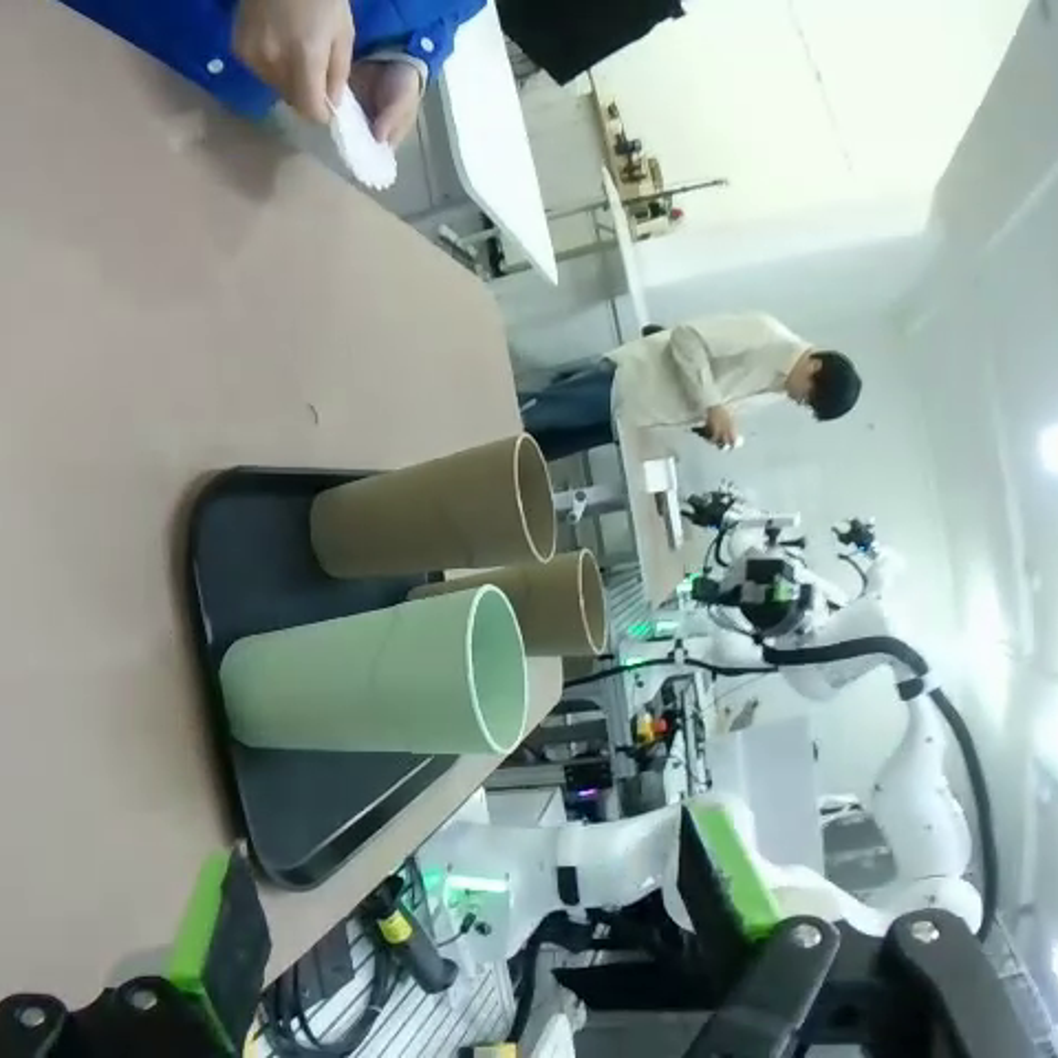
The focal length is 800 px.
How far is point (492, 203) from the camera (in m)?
1.247
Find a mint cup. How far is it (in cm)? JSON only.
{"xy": [422, 673], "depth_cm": 37.3}
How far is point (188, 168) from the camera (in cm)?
46.1
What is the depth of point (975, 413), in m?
3.936
